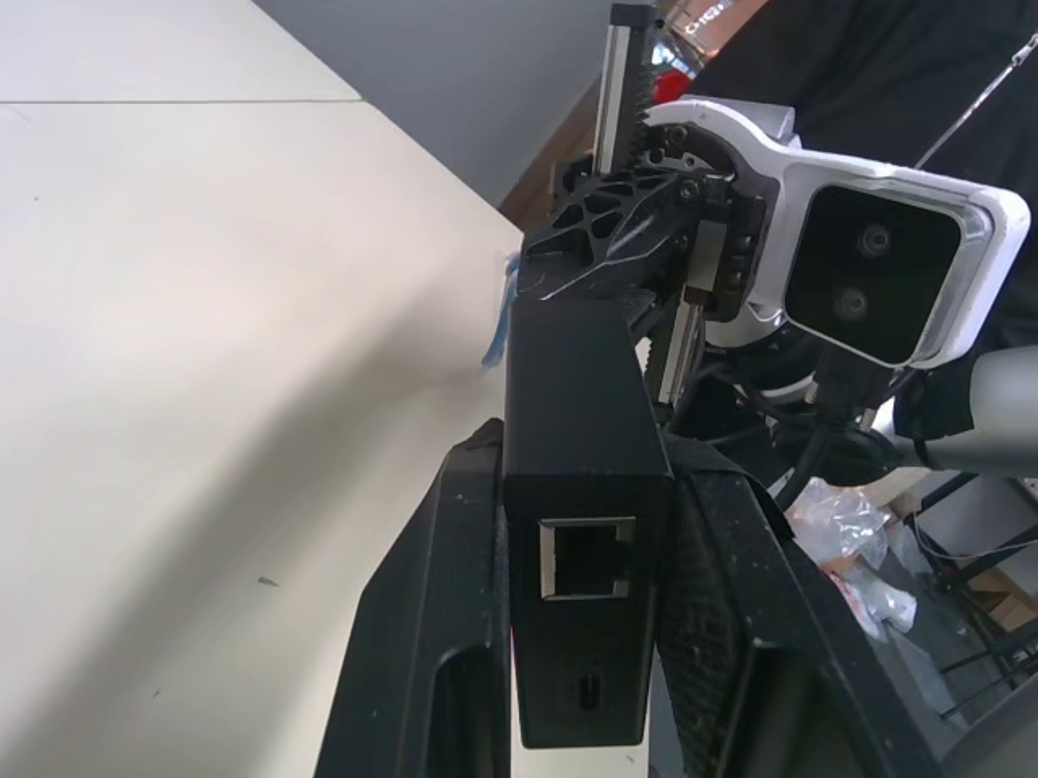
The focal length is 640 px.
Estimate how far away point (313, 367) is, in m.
0.305
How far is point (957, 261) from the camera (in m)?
0.135
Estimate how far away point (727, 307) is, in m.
0.174
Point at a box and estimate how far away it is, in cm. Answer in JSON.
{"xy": [583, 537], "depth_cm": 7.4}
